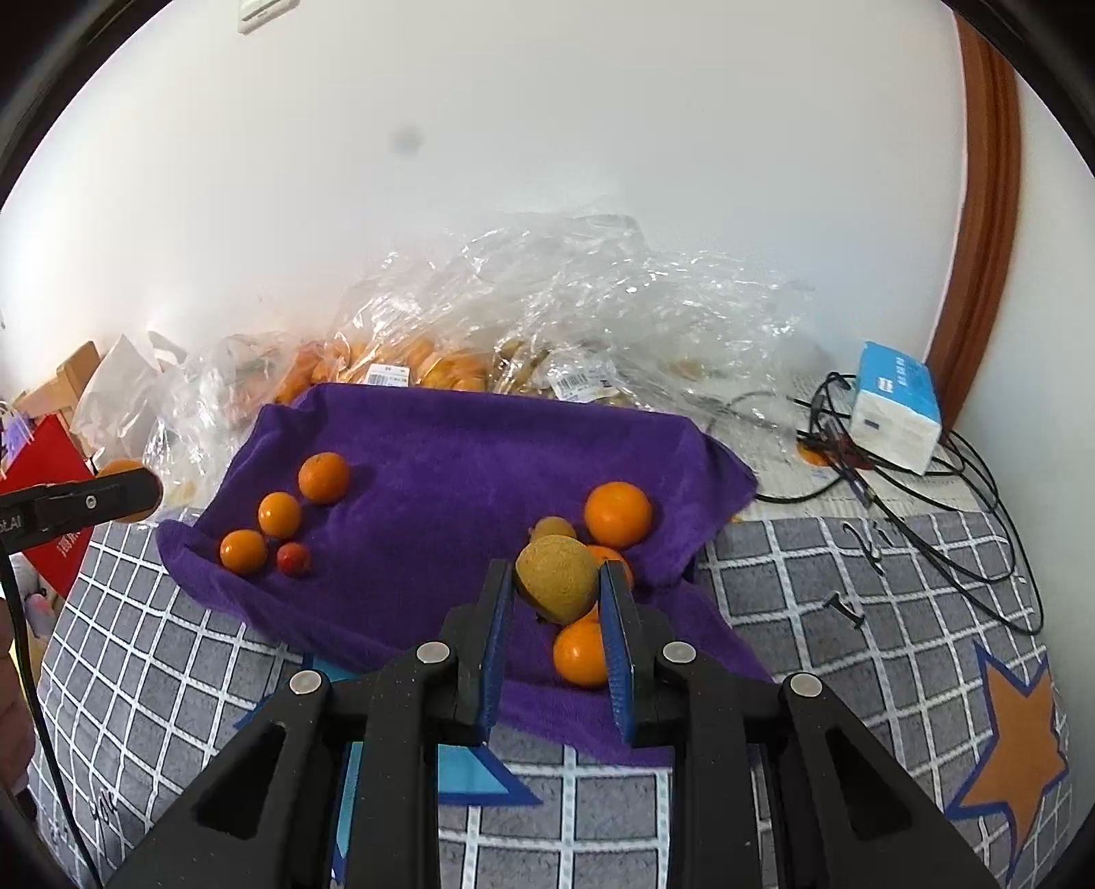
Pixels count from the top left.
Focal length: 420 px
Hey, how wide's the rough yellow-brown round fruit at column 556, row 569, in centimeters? 2.5 cm
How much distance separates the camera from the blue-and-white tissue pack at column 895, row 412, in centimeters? 27.0 cm
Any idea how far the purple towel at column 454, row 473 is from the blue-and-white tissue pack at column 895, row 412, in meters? 0.366 m
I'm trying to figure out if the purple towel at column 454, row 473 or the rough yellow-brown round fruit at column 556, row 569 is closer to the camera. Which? the rough yellow-brown round fruit
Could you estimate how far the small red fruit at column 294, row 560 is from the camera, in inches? 8.8 in
